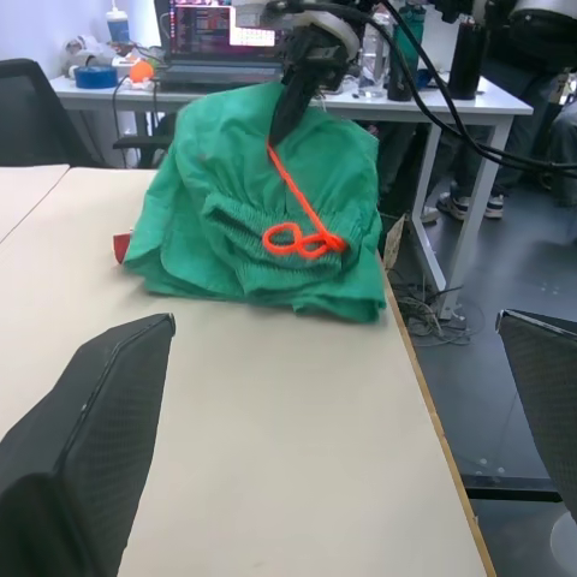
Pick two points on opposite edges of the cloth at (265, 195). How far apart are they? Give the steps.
Physical span: about 21.3 cm
Endpoints: (154, 179), (376, 211)
Span in pixels = sqrt((376 - 154)^2 + (211 - 179)^2) = 224 px
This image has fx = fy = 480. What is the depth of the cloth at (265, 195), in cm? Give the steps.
Depth = focal length * physical span / span in pixels = 480 * 21.3 / 224 = 45.6 cm
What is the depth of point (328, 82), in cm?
44.5
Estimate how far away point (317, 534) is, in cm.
24.5
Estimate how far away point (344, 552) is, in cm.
23.8
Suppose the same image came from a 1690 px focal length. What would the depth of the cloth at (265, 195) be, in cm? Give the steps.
Depth = focal length * physical span / span in pixels = 1690 * 21.3 / 224 = 160.7 cm
